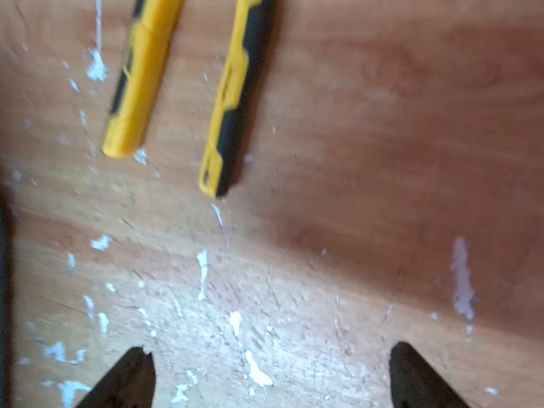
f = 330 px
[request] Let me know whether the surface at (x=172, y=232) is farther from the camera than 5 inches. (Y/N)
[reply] Y.
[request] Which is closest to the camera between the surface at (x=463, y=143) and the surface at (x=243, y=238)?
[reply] surface at (x=463, y=143)
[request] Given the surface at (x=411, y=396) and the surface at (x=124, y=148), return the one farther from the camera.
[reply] surface at (x=124, y=148)
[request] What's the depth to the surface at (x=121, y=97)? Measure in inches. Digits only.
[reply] 5.2
